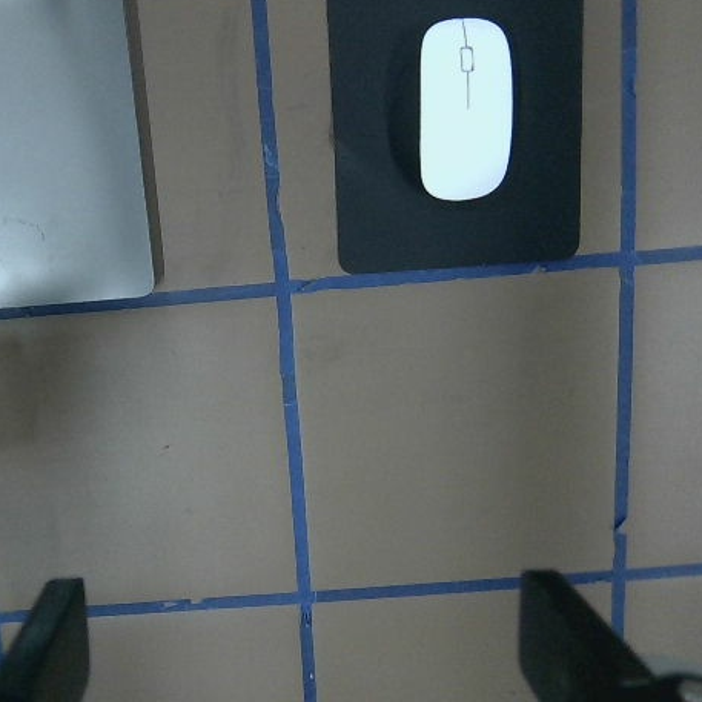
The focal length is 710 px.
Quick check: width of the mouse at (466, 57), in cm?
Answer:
about 5.8 centimetres
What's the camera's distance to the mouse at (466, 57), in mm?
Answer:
about 448 millimetres
